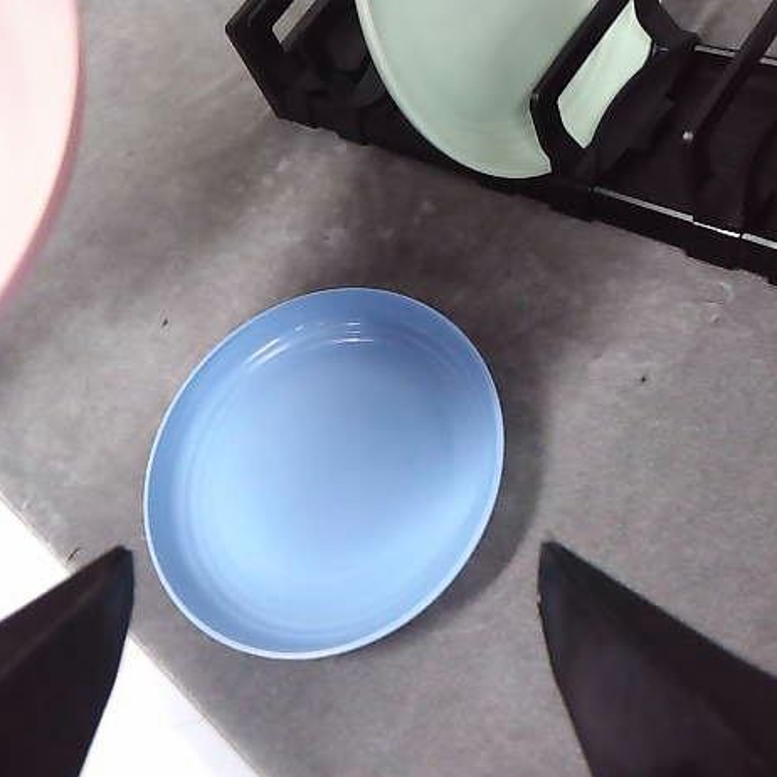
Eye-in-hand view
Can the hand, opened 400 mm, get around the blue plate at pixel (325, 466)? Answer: yes
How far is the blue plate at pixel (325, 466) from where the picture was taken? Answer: around 398 mm
